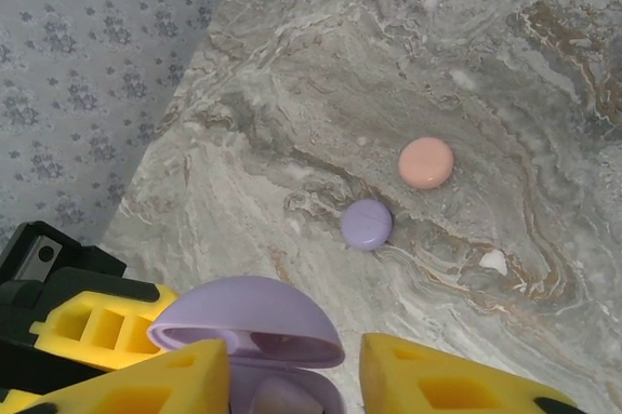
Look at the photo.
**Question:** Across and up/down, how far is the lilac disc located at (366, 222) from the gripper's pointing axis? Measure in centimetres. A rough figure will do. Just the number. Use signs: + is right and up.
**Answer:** +7, -12

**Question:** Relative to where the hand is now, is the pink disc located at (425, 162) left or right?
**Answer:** right

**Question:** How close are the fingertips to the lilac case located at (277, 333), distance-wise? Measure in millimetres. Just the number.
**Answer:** 6

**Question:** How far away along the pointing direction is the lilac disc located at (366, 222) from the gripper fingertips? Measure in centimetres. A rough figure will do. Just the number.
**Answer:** 28

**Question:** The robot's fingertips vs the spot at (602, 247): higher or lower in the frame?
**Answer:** lower

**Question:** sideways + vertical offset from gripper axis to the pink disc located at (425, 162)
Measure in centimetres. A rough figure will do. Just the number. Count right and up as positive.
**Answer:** +12, -6

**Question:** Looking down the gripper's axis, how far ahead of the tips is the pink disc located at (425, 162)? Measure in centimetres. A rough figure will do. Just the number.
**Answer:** 29

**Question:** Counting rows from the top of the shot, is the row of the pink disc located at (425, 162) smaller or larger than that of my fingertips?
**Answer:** smaller

